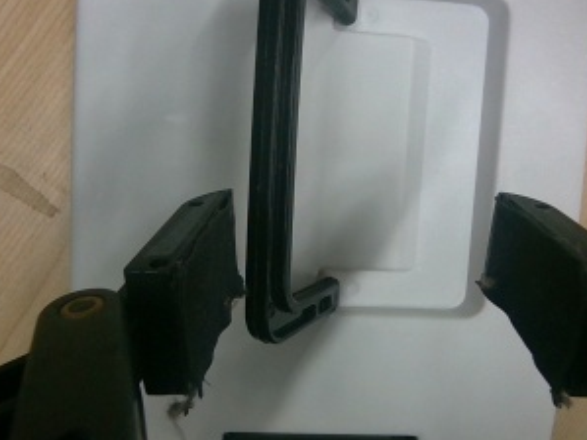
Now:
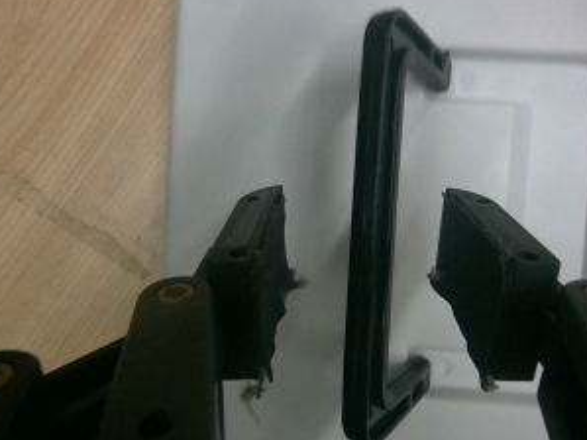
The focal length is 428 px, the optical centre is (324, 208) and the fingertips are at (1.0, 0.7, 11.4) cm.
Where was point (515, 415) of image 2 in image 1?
[416, 327]
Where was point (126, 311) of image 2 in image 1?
[33, 251]
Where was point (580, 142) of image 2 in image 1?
[473, 76]
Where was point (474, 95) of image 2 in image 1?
[379, 29]
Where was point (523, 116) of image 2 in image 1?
[423, 51]
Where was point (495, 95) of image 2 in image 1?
[398, 30]
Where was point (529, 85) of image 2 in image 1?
[428, 21]
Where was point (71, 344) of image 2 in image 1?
out of view
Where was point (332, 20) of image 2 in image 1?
out of view
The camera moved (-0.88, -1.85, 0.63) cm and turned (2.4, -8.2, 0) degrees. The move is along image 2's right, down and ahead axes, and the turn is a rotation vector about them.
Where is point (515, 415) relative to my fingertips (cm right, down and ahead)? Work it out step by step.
Match in image 1: (416, 327)
Lens distortion: small
Without the rotation = (416, 327) rotated by (-2.4, 8.2, 0) degrees = (484, 352)
Shift in y = 352 - 415 = -63 px
Pixels from centre = 352 - 208 = 144 px
Depth = (focal length * move down - pixels from centre * move ahead) / shift = (428 * (-1.85) - 144 * 0.63) / (-63) = (-791.8 - 90.72) / (-63) = -882.52 / (-63) = 14.0 cm
Right of the camera = (x - centre x) * depth / focal length = (515 - 324) * 14.0 / 428 = 6.2 cm
Down from the camera = (y - centre y) * depth / focal length = (415 - 208) * 14.0 / 428 = 6.8 cm
Offset = (right, down, depth) - fingertips = (6.2, 6.8, 14.0) - (1.0, 0.7, 11.4) = (5.2, 6.1, 2.6) cm
Between the fingers? no
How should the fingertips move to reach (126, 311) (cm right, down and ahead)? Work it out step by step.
Match in image 1: (33, 251)
Lens distortion: small
Without the rotation = (33, 251) rotated by (-2.4, 8.2, 0) degrees = (114, 265)
Shift in y = 265 - 311 = -46 px
Pixels from centre = 265 - 208 = 57 px
Depth = (focal length * move down - pixels from centre * move ahead) / shift = (428 * (-1.85) - 57 * 0.63) / (-46) = (-791.8 - 35.91) / (-46) = -827.71 / (-46) = 18.0 cm
Right of the camera = (x - centre x) * depth / focal length = (126 - 324) * 18.0 / 428 = -8.3 cm
Down from the camera = (y - centre y) * depth / focal length = (311 - 208) * 18.0 / 428 = 4.3 cm
Offset = (right, down, depth) - fingertips = (-8.3, 4.3, 18.0) - (1.0, 0.7, 11.4) = (-9.3, 3.6, 6.6) cm
Between the fingers? no
